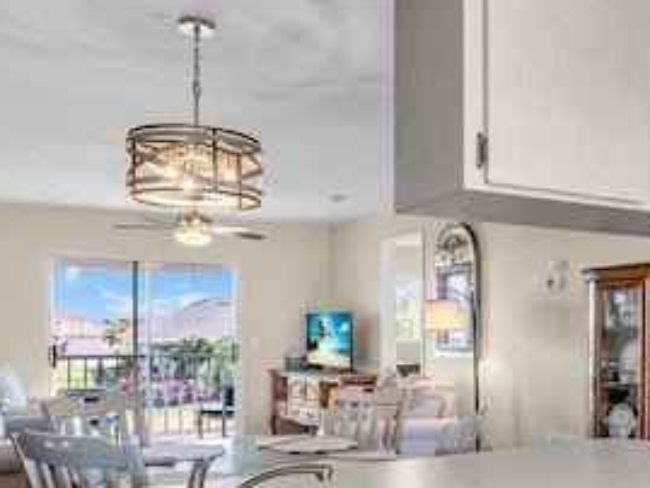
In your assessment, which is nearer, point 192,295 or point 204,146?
point 204,146

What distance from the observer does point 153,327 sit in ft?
26.9

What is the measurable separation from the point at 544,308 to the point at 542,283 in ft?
0.57

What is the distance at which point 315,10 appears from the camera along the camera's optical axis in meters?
2.69

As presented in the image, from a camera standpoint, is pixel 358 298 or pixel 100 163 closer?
pixel 100 163

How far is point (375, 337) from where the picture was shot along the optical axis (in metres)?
7.56

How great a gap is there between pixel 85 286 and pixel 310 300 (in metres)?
2.30

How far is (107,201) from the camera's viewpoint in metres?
7.25

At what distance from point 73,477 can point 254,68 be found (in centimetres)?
187

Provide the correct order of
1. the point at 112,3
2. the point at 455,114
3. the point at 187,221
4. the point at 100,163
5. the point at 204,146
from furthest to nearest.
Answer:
1. the point at 100,163
2. the point at 187,221
3. the point at 204,146
4. the point at 112,3
5. the point at 455,114

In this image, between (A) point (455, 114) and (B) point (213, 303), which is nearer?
(A) point (455, 114)

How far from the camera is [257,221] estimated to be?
828cm

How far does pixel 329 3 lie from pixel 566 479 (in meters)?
1.79

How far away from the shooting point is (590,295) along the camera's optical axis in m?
3.85

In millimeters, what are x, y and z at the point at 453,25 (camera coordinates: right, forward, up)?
(264, 1452, 436)

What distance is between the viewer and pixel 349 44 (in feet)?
9.75

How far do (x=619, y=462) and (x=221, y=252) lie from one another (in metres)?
6.68

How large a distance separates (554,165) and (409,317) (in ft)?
19.7

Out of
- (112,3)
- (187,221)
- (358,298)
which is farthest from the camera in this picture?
(358,298)

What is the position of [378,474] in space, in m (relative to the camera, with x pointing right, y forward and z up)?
(0.14, 1.88, -0.62)

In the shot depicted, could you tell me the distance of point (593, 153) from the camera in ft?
4.91

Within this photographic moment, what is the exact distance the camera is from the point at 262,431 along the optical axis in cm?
828

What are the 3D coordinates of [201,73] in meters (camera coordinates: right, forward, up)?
(-0.50, 3.45, 0.74)
